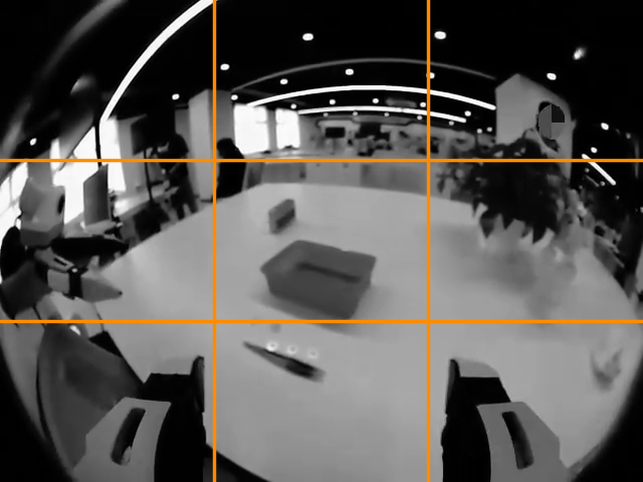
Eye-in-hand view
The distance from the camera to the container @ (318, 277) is 41 cm.
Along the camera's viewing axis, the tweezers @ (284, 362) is 25 cm out.
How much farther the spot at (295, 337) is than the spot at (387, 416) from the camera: 11 cm.
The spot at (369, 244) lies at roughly 53 cm from the camera.
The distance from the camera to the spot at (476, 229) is 62 cm.
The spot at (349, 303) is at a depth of 29 cm.
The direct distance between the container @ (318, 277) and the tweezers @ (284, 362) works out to 19 cm.
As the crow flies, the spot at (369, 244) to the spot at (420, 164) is 126 cm.
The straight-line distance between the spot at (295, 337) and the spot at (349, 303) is 9 cm.
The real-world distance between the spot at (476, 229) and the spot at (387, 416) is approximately 70 cm.
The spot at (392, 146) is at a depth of 460 cm.
